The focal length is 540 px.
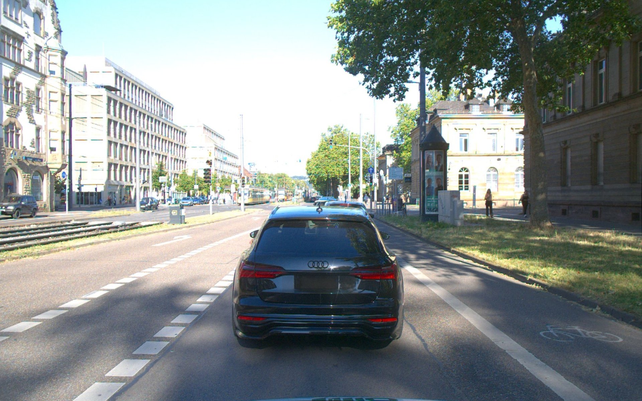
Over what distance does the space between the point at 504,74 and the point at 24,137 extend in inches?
1699

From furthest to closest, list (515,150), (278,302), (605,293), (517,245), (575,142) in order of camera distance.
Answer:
(515,150)
(575,142)
(517,245)
(605,293)
(278,302)

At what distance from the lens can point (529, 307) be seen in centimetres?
786

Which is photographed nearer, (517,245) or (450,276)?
(450,276)

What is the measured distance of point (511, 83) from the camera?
22.0 meters

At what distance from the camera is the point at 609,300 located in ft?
25.5

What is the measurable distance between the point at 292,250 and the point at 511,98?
23.4 meters

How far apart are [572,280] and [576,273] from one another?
0.84 m

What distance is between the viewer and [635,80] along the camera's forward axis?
2423cm

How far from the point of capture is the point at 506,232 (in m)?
19.9

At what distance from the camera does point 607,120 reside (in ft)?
85.7

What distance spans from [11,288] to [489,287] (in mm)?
8121

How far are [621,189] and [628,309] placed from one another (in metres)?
20.3

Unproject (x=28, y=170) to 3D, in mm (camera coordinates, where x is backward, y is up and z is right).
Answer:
(-48795, 2337, -26897)

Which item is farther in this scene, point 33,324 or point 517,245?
point 517,245

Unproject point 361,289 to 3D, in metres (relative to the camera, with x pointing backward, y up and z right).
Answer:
(-5.20, -0.85, 0.34)

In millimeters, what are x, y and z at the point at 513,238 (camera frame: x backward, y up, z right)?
(-17851, -1291, 6176)

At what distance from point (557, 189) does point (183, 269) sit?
26.3 meters

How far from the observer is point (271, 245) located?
5.35 meters

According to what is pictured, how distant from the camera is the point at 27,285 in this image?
29.9ft

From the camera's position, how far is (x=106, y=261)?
41.0ft

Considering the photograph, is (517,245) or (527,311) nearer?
(527,311)

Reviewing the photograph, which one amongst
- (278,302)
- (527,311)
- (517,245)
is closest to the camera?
(278,302)
